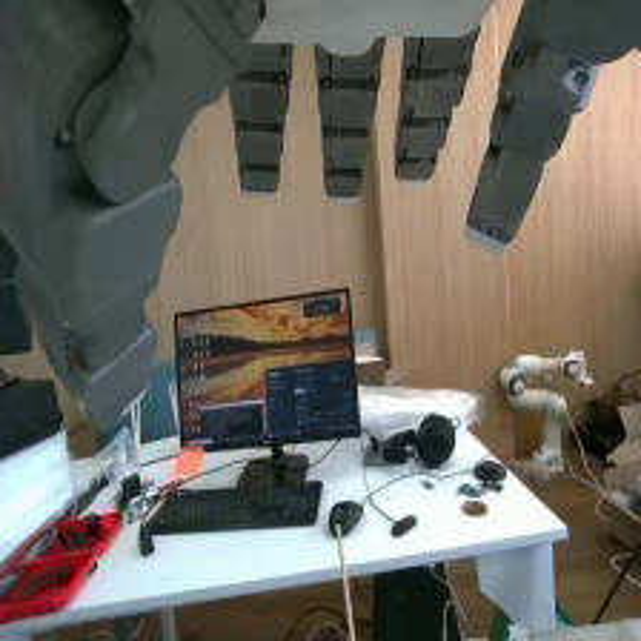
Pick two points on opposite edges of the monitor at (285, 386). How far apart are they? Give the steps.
True span ≈ 52.9 cm
Edge pixels: (177, 395), (352, 382)
Span in the image = √((352 − 177)² + (395 − 382)²) = 175 px
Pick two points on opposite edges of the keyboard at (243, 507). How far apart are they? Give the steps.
True span ≈ 43.6 cm
Edge pixels: (155, 514), (317, 503)
Span in the image = √((317 − 155)² + (514 − 503)²) = 162 px
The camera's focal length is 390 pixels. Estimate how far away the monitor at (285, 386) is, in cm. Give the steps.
Distance = focal length × true span / span in the image = 390 × 52.9 / 175 = 117.9 cm
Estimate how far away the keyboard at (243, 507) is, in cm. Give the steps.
Distance = focal length × true span / span in the image = 390 × 43.6 / 162 = 105.0 cm
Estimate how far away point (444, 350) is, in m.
2.735
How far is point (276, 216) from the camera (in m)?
2.915
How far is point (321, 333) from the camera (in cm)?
114.6
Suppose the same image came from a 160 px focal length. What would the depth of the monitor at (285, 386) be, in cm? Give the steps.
Distance = focal length × true span / span in the image = 160 × 52.9 / 175 = 48.4 cm
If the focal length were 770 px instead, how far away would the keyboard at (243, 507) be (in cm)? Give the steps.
Distance = focal length × true span / span in the image = 770 × 43.6 / 162 = 207.2 cm
